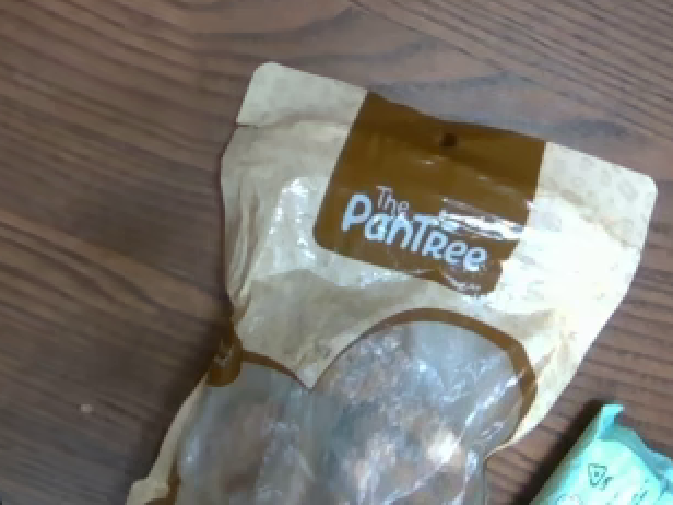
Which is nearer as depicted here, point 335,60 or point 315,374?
point 315,374

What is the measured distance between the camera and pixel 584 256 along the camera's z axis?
25.8 centimetres

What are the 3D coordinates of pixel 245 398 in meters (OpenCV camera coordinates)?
(-0.031, 0.050, 0.242)

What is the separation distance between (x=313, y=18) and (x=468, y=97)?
0.221 feet

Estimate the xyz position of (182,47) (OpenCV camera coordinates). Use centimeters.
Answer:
(-5.9, -7.8, 27.0)

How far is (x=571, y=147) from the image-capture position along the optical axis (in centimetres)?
28.4

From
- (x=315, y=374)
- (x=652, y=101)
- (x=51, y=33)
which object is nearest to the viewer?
(x=315, y=374)

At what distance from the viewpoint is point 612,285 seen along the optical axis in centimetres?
26.1

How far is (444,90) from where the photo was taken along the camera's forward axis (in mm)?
279

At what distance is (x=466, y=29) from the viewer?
0.278 metres

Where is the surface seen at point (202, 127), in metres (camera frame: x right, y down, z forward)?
(-0.051, -0.047, 0.272)

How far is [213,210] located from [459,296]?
9.9 centimetres

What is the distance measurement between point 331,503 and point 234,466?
3.6cm

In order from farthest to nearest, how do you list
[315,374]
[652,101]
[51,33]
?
1. [652,101]
2. [51,33]
3. [315,374]

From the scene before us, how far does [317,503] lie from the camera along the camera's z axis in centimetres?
24.5

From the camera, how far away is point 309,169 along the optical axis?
0.818 ft

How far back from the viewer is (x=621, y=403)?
291mm

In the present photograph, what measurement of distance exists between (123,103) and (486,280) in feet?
0.493

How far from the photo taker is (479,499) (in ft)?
0.842

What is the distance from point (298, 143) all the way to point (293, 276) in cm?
4.8

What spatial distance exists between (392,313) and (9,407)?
0.497 ft

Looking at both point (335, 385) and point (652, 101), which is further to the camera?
point (652, 101)

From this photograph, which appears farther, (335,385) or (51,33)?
(51,33)
